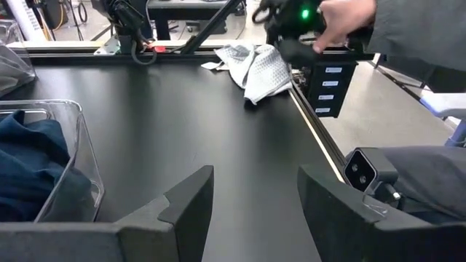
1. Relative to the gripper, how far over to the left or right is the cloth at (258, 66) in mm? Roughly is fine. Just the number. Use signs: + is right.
36
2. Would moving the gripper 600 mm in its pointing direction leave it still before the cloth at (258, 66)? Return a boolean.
False
